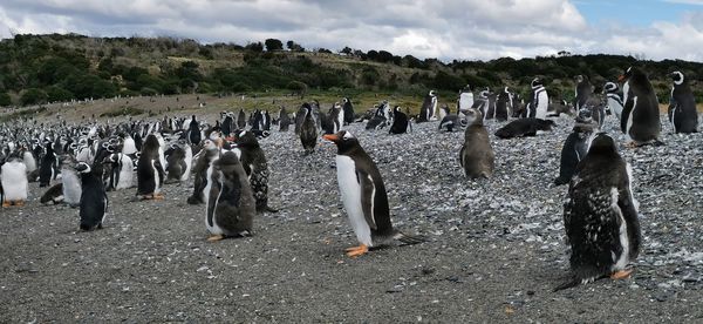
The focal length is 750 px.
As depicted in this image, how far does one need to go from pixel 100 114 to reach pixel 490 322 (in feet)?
141

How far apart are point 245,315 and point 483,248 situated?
2722 millimetres

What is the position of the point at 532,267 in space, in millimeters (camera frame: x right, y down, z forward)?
(1652, 957, 6852)

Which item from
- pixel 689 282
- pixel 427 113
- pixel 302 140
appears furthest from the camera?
pixel 427 113

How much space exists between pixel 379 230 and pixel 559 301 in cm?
263

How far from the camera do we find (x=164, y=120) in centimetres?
3525

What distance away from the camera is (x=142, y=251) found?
902 centimetres

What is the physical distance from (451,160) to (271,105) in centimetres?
2735

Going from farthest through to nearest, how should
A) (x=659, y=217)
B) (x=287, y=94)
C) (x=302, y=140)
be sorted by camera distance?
(x=287, y=94), (x=302, y=140), (x=659, y=217)

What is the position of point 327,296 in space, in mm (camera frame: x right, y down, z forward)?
(-211, 1176, 6582)

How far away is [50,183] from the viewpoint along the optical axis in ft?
61.1

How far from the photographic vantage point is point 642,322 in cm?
516

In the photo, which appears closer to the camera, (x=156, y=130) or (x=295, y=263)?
(x=295, y=263)

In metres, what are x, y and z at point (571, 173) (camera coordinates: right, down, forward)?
(2.91, 0.15, 9.94)

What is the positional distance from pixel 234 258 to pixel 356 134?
14.3 m

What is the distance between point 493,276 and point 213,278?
276cm

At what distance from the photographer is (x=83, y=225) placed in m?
10.8

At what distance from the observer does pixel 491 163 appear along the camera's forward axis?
37.3ft

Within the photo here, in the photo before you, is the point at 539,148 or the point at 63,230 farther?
the point at 539,148

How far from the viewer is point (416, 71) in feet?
217

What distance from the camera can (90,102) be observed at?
48750mm

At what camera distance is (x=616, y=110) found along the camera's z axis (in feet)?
51.7

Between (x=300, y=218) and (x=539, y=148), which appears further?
(x=539, y=148)
